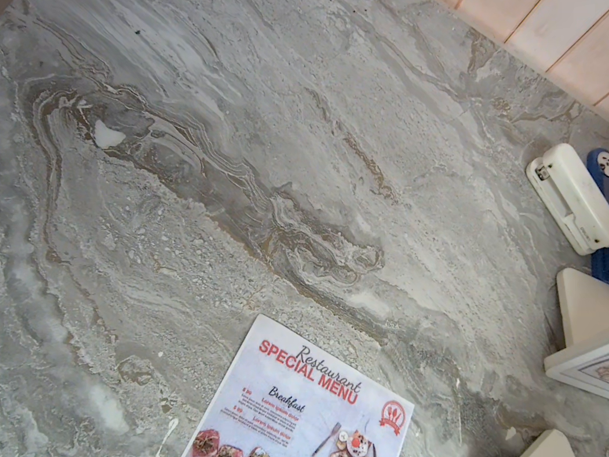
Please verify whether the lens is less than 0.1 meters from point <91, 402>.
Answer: No
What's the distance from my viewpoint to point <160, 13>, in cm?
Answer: 35.3 centimeters
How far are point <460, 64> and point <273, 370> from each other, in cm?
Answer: 34.7 centimeters
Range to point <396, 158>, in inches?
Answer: 14.1 inches
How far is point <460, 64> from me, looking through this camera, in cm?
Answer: 41.6 centimeters
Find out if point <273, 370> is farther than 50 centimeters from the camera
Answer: No
